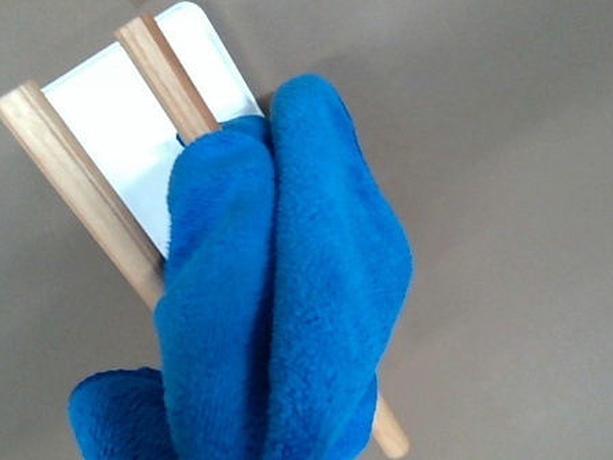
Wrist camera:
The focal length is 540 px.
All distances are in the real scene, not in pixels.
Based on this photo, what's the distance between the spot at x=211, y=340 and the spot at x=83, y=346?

Roughly 23.8cm.

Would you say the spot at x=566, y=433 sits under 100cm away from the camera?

Yes

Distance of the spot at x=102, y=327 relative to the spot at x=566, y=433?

Straight line: 37.8cm.

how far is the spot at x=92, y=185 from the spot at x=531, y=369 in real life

Roughly 36.4cm in a straight line.

